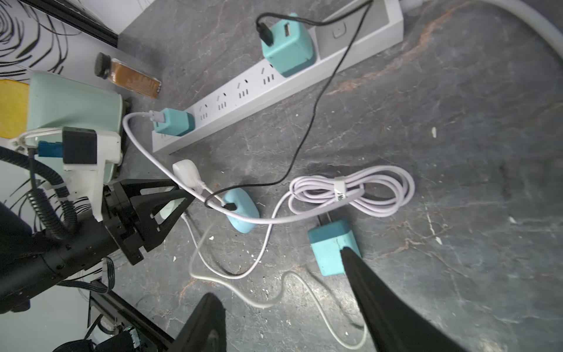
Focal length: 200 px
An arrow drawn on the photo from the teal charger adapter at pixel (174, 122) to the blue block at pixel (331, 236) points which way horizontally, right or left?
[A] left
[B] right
B
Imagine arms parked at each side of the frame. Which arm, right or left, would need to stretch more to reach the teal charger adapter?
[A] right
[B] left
A
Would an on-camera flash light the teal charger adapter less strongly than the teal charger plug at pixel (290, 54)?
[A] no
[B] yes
B
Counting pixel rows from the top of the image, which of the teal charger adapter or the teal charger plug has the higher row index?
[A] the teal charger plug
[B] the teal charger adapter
B
